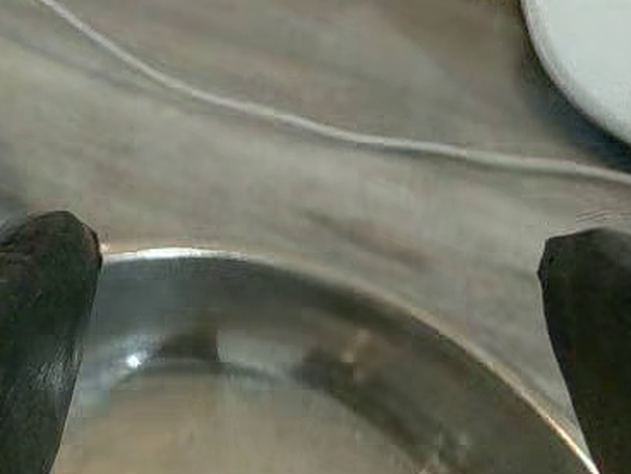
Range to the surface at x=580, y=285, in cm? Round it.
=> It's roughly 10 cm from the lens.
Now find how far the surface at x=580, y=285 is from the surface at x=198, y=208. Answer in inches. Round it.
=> Just about 5 in.
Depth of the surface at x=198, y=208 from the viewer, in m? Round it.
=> About 0.20 m from the camera.
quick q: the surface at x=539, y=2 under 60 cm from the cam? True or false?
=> true
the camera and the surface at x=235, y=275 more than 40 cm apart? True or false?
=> false
